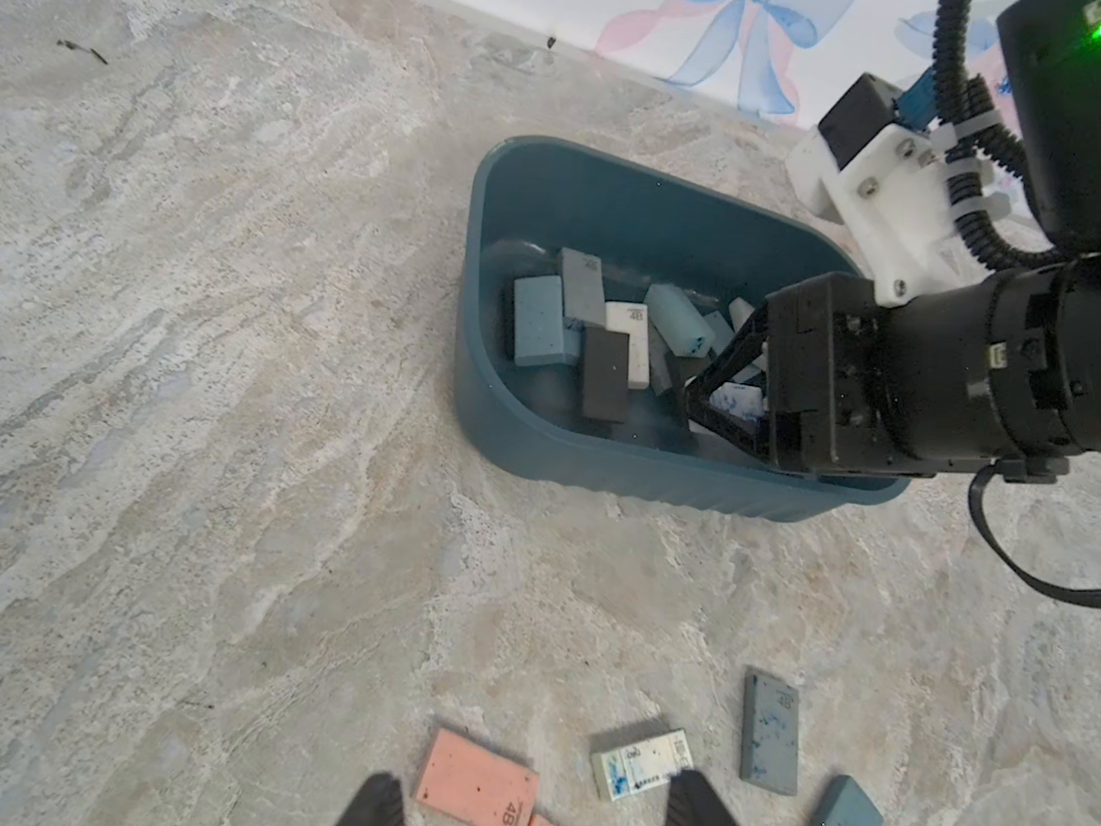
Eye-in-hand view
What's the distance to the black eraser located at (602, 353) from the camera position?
Roughly 34.8 centimetres.
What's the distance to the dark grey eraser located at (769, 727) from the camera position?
Roughly 31.0 centimetres.
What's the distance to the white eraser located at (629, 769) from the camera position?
Roughly 27.7 centimetres.
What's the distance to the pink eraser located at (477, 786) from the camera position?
Roughly 25.4 centimetres.
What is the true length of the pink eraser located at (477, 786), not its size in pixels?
About 4.5 centimetres.
